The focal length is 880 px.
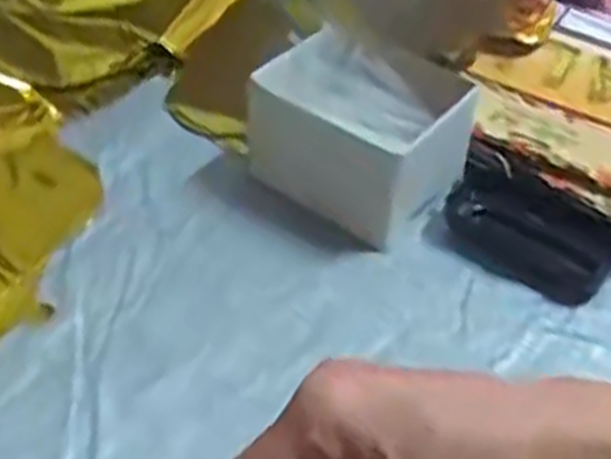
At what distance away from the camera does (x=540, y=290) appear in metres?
0.535

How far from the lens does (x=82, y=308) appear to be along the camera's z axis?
0.516m

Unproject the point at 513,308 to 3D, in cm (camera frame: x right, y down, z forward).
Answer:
(12.1, 4.6, 51.7)

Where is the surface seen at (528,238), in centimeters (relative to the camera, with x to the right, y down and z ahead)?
(14.0, 0.6, 55.7)

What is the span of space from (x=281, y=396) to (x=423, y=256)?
13.8 cm

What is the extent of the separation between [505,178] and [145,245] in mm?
233

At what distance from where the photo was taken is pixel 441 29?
24.50 inches

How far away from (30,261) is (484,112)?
309 mm

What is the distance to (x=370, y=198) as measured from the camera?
53.2 centimetres

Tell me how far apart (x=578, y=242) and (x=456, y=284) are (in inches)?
3.31

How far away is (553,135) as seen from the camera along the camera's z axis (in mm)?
576

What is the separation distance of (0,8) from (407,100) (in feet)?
1.136

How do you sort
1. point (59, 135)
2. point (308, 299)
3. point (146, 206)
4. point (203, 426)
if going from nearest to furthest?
point (203, 426) < point (308, 299) < point (146, 206) < point (59, 135)

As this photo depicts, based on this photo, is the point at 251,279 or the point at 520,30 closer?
the point at 251,279

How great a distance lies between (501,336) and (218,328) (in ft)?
0.525

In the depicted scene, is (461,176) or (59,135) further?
(59,135)

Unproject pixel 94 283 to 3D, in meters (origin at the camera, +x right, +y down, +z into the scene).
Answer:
(-0.126, 0.032, 0.528)

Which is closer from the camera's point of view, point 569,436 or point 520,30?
point 569,436

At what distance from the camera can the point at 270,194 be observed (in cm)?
57.5

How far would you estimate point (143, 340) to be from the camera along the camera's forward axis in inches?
19.74

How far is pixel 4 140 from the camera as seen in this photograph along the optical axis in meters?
0.615

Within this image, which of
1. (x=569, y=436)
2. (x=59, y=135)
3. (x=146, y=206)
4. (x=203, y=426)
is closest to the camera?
(x=569, y=436)

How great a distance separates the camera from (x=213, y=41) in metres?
0.708
